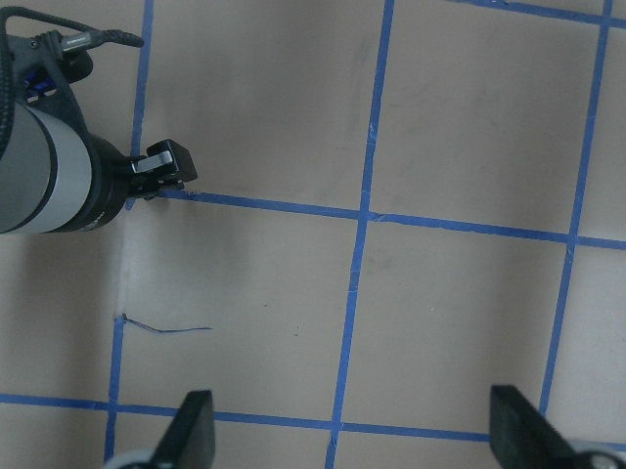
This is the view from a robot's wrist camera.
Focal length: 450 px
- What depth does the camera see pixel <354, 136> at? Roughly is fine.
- 19 in
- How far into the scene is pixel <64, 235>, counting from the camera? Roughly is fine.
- 19 in
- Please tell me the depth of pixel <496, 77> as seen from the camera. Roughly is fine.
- 19 in
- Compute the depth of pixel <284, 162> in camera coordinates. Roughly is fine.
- 19 in
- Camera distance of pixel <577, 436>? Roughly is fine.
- 21 in
